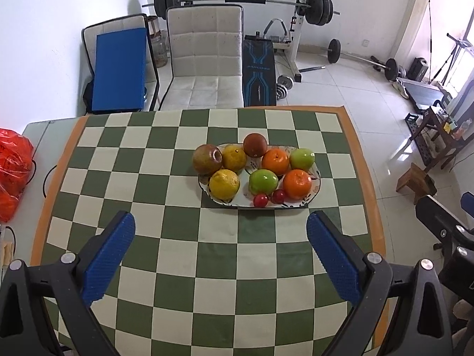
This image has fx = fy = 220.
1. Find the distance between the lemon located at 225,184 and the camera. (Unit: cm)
41.0cm
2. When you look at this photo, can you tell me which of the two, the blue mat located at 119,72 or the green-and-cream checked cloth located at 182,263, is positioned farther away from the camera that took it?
The blue mat
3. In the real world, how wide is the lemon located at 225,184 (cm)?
6.0cm
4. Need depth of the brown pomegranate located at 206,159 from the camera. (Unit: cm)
42.8cm
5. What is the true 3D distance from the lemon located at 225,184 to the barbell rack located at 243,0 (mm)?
1669mm
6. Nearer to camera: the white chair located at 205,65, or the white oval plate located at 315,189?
The white oval plate
